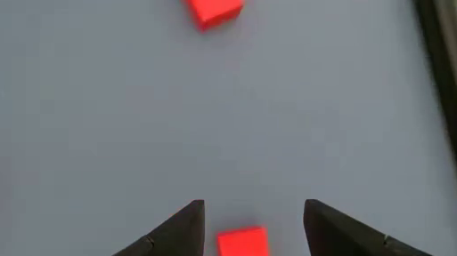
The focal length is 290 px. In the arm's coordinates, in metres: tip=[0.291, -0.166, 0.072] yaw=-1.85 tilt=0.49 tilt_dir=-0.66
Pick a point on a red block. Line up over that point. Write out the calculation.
Red block: at (241, 244)
Spot straight below the gripper: (219, 200)
Gap right in the image: about 0.011 m
Gap up in the image: about -0.025 m
Image right, in the arm's axes = (cos(yaw), sin(yaw)) = (cos(-1.85), sin(-1.85)) = (-0.276, -0.961)
Image up, in the arm's axes = (-sin(yaw), cos(yaw)) = (0.961, -0.276)
Move = gap right * image right + gap up * image up = 0.011 * (-0.276, -0.961) + (-0.025) * (0.961, -0.276) = (-0.027, -0.004) m
New position = tip + move = (0.291, -0.166) + (-0.027, -0.004) = (0.264, -0.170) m
Length of the move = sqrt((-0.027)^2 + (-0.004)^2) = 0.027 m
Lined up to begin with (within 0.02 m)? 0.027 >= 0.02, so no
